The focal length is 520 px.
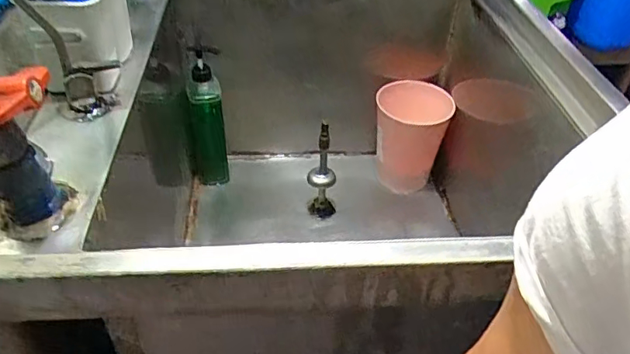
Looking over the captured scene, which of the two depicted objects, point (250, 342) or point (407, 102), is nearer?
point (250, 342)

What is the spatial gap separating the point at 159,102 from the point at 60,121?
0.407 metres

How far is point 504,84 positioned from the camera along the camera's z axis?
91.4cm

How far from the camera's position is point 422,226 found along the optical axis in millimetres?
996

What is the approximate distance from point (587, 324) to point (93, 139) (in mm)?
479

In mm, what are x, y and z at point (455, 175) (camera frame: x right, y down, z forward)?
(266, -2, 989)

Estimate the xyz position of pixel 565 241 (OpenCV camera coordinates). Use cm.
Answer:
(11.6, 3.0, 24.1)

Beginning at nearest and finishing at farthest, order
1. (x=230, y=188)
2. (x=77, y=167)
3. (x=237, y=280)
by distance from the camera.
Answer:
(x=237, y=280) → (x=77, y=167) → (x=230, y=188)

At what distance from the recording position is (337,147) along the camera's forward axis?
1160 millimetres

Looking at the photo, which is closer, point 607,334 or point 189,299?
point 607,334

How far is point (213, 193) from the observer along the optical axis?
1059mm

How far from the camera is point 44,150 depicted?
523 mm

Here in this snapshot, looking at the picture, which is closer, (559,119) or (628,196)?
(628,196)

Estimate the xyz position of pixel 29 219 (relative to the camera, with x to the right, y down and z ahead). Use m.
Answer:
(-0.243, 0.036, 0.446)

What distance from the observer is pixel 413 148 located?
101.8 centimetres

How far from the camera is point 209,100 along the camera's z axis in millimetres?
970

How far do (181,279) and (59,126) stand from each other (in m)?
0.271

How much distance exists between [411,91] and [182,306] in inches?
28.45

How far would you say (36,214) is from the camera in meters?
0.445

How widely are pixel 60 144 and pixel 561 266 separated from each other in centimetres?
47.9

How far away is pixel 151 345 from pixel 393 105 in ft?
2.068

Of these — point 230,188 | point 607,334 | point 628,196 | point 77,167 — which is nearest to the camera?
point 628,196

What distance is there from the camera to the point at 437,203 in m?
1.036
